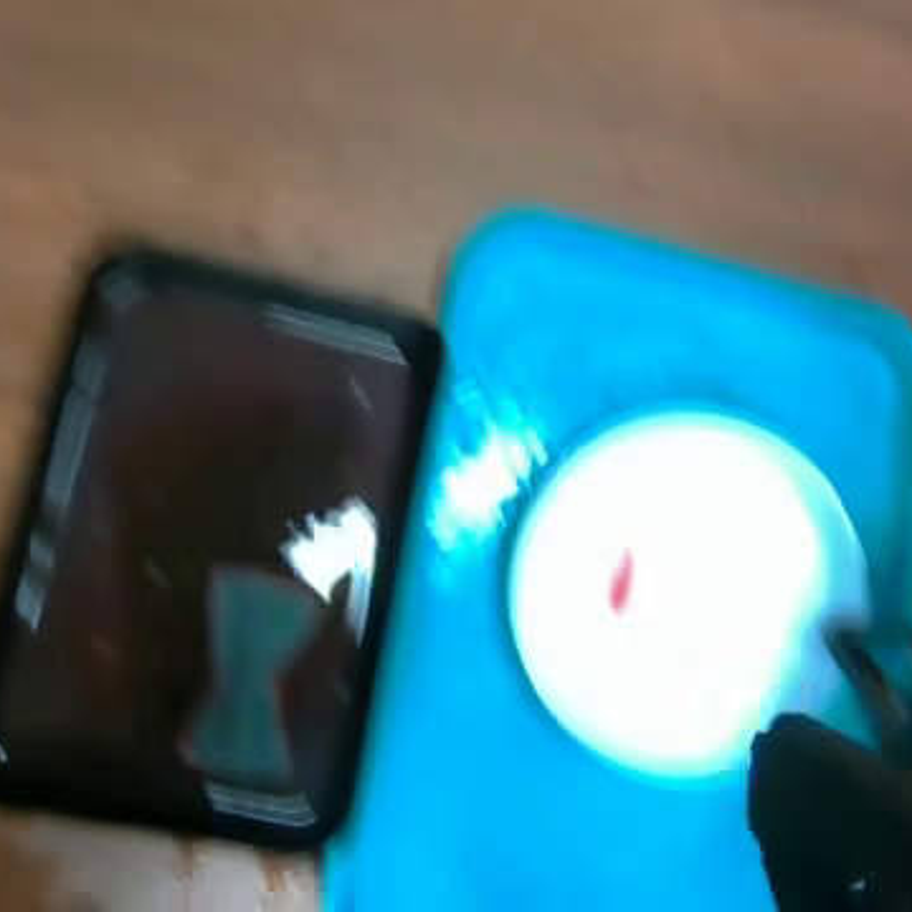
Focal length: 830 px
Question: tcp to the black tray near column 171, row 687 along the approach axis, how far
I need it in millimetres. A rough figure will do.
Answer: 248 millimeters

Question: How far left/right must the TCP travel to sit in line with the black tray in millimetres? A rough figure will do.
Answer: left: 94 millimeters

